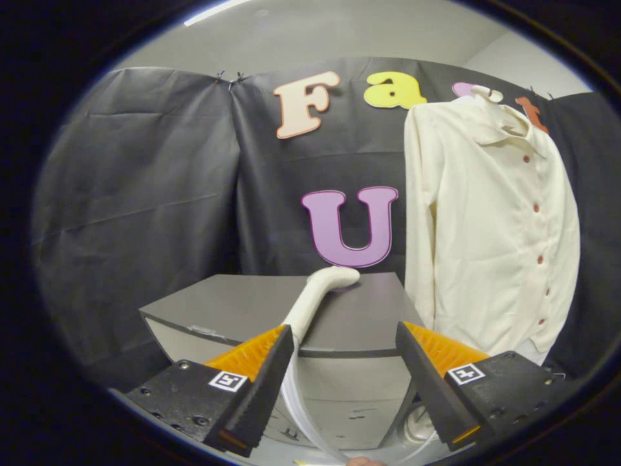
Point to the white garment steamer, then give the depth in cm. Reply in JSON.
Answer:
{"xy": [318, 294], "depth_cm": 32.9}

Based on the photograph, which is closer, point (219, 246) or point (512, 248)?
point (512, 248)

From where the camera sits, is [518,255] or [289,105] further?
[289,105]

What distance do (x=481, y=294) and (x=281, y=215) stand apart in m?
0.64

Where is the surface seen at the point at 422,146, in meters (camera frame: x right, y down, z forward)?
(0.163, -0.155, 0.265)

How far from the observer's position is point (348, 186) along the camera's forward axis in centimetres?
67.4

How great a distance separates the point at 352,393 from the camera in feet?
0.48

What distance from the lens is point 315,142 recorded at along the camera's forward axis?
66.8 centimetres

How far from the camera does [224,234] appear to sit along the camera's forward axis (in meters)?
0.65

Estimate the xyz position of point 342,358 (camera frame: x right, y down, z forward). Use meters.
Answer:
(0.032, 0.170, 0.209)

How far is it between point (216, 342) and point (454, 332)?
0.36 meters

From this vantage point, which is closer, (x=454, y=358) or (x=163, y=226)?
(x=454, y=358)

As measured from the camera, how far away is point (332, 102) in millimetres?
625

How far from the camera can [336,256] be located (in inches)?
28.64

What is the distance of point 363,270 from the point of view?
0.71 m

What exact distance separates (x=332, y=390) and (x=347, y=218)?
60.1 cm

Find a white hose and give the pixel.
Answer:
(295, 405)

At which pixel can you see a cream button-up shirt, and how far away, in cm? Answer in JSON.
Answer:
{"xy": [495, 220], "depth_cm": 22.1}

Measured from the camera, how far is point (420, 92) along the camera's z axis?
53.9cm

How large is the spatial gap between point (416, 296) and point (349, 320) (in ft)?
0.40
